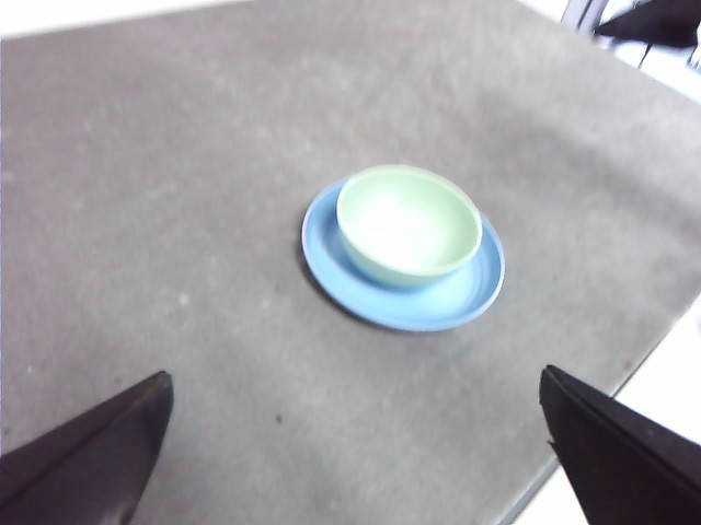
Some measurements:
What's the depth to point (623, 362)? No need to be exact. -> 46 centimetres
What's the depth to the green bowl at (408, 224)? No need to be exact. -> 53 centimetres
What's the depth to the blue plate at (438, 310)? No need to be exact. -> 46 centimetres
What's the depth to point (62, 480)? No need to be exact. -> 8 centimetres
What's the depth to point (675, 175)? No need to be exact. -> 69 centimetres
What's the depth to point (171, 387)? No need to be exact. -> 12 centimetres
